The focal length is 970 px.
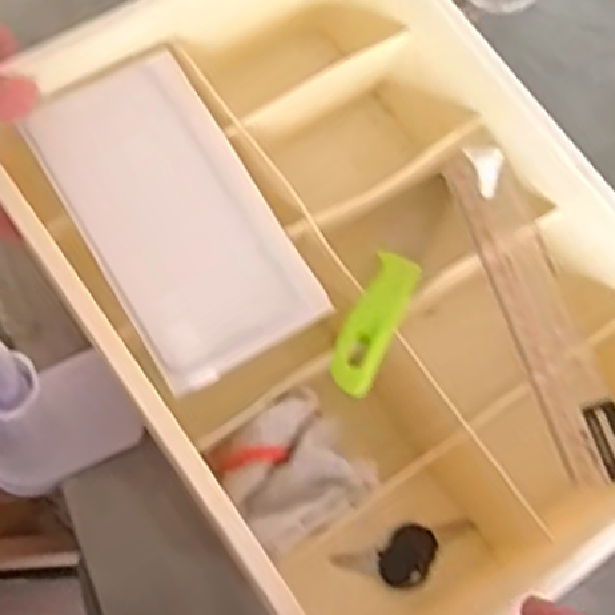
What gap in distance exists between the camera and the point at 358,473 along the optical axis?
0.423 m

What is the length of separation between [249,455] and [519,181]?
0.611ft

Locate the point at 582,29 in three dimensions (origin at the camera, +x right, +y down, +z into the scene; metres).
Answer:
(0.168, -0.173, 0.621)

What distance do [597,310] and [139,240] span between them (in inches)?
8.85

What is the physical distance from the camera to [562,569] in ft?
1.308

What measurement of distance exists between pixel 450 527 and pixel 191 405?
0.148 metres

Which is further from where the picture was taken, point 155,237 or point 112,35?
point 155,237

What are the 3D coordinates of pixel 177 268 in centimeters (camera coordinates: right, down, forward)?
(-6.8, -2.0, 49.6)

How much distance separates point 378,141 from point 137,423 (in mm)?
203

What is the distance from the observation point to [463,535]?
472 millimetres

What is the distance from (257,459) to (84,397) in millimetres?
115

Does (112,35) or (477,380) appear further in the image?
(477,380)

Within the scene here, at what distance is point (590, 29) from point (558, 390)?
27.9 centimetres

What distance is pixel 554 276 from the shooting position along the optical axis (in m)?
0.468

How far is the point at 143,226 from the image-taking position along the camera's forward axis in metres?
0.491

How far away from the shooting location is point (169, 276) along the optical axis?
497 mm

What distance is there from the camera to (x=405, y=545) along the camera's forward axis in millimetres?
456

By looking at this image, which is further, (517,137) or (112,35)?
(517,137)

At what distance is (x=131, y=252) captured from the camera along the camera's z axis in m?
0.494

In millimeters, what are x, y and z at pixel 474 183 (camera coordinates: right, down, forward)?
(78, -59, 469)

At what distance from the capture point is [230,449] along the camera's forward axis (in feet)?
1.396
